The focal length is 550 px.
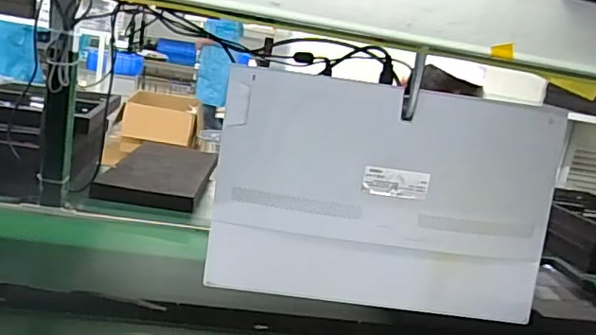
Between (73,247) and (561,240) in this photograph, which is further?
(561,240)

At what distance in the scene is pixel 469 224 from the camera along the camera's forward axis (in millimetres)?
688

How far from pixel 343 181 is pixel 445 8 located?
1.027ft

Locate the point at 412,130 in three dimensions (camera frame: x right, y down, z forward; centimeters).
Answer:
(13.6, -4.4, 65.2)

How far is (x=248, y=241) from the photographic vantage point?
706 millimetres

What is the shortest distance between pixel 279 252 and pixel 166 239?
463 millimetres

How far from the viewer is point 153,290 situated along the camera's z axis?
3.641ft

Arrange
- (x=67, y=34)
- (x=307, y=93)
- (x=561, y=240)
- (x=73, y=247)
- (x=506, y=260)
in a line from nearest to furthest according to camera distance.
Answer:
(x=307, y=93) < (x=506, y=260) < (x=67, y=34) < (x=73, y=247) < (x=561, y=240)

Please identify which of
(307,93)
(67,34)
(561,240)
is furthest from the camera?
(561,240)

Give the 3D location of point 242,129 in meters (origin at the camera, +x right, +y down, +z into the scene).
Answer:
(-0.068, -0.047, 0.668)

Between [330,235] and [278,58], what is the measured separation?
0.240m

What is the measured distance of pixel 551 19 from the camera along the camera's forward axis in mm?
395

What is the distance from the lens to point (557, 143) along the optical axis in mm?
700

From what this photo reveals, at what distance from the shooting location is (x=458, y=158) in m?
0.666

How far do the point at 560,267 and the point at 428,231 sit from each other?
61.8 centimetres

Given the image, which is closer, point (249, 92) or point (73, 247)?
point (249, 92)

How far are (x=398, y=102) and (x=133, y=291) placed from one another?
0.714 m

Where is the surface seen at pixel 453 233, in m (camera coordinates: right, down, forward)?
(0.194, 0.082, 0.690)

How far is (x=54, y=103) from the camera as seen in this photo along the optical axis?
968mm

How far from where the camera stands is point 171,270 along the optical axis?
1118 millimetres

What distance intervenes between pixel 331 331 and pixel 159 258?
1.307ft

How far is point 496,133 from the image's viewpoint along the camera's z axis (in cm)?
66.8
